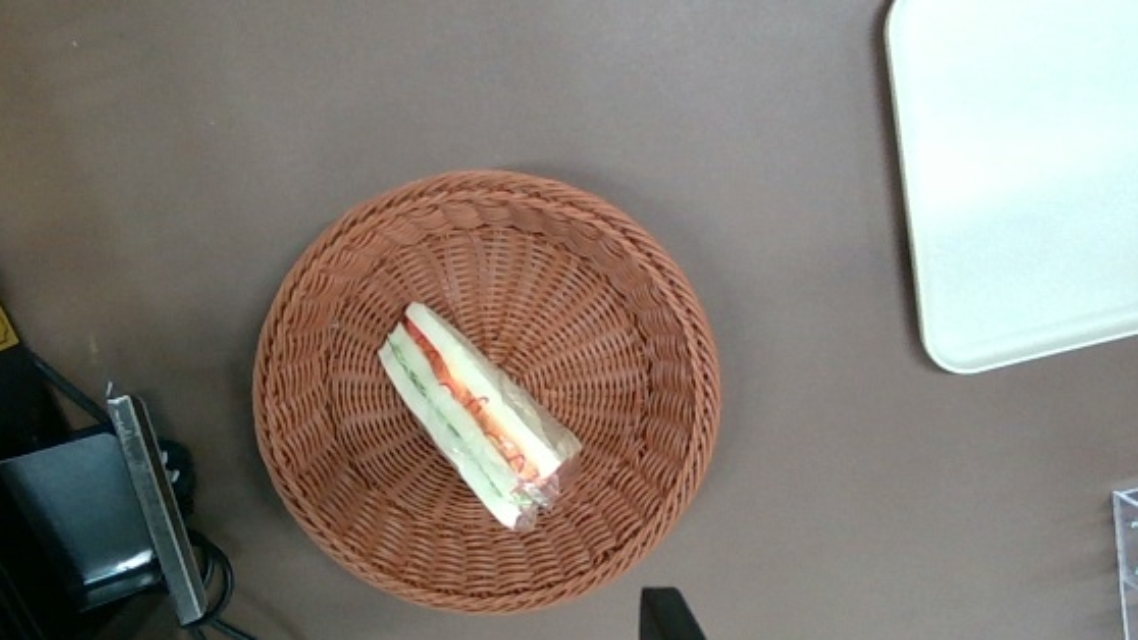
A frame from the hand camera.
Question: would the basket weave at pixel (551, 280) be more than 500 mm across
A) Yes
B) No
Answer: B

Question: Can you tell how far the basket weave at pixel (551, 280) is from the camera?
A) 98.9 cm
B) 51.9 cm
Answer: B

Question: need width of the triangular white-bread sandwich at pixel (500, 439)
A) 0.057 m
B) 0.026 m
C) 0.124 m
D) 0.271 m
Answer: A

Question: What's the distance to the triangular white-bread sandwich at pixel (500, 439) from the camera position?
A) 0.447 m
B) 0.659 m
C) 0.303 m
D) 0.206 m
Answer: A

